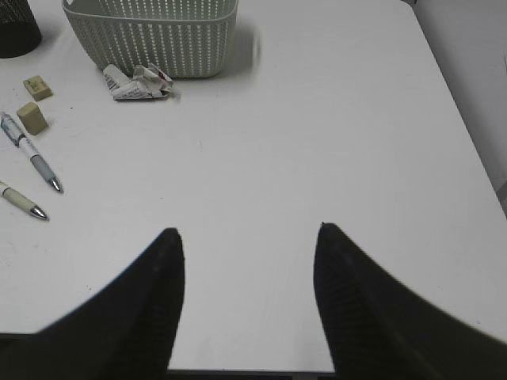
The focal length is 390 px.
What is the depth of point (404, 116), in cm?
49.0
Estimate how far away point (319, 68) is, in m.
0.547
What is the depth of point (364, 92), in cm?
51.8
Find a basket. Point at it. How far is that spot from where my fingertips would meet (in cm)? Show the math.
Where the fingertips would meet: at (251, 256), depth ~ 12.1 cm
Basket: at (150, 36), depth ~ 46.1 cm
Ahead = object depth - fingertip depth = 46.1 - 12.1 = 34.0 cm
Right of the fingertips ~ -12.3 cm
Down from the fingertips ~ -19.0 cm
Straight-line distance = sqrt(ahead**2 + right**2 + down**2) = sqrt(34.0**2 + (-12.3)**2 + (-19.0)**2) = 40.8 cm
